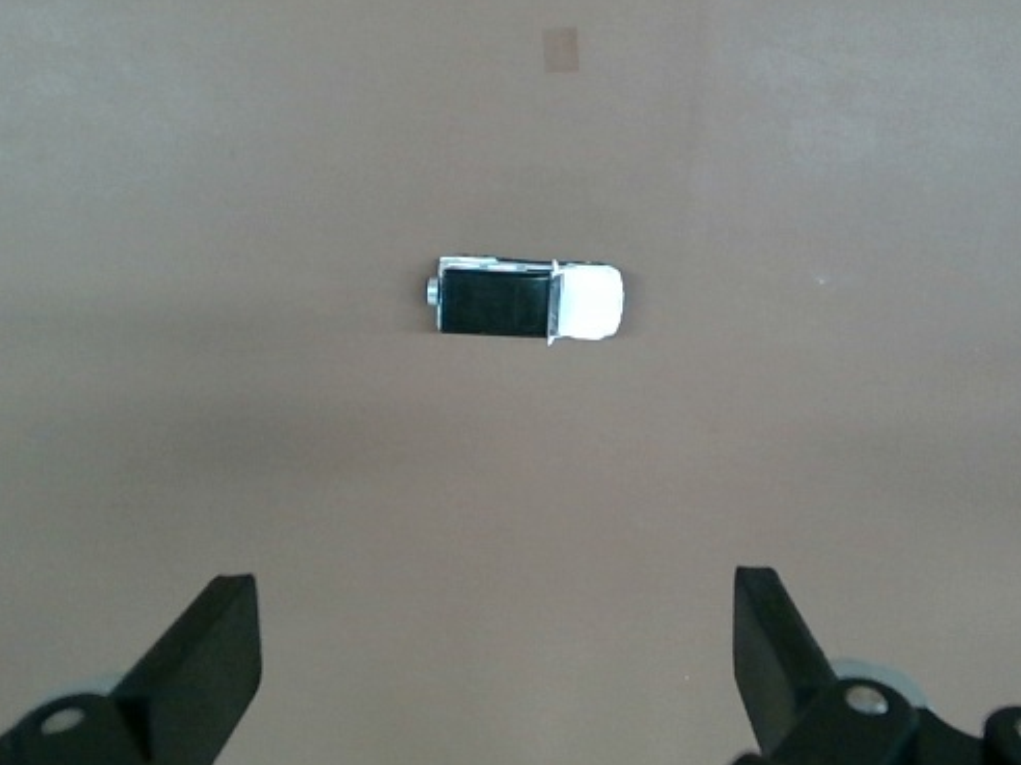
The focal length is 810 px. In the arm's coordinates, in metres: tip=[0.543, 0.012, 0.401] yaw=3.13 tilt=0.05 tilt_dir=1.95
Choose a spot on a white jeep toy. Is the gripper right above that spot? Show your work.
White jeep toy: at (526, 299)
Spot straight below the gripper: (526, 303)
Error right in the image ≈ 0.000 m
Error up in the image ≈ 0.003 m
Image right, in the arm's axes = (cos(yaw), sin(yaw)) = (cos(3.13), sin(3.13)) = (-1.000, 0.012)
Image up, in the arm's axes = (-sin(yaw), cos(yaw)) = (-0.012, -1.000)
Move = error right · image right + error up · image up = 0.000 · (-1.000, 0.012) + 0.003 · (-0.012, -1.000) = (0.000, -0.003) m
Goal = tip + move = (0.543, 0.012) + (0.000, -0.003) = (0.543, 0.009) m
Length of the move = √(0.000² + (-0.003)²) = 0.003 m
Lined up (within 0.02 m)? 0.003 < 0.02, so yes
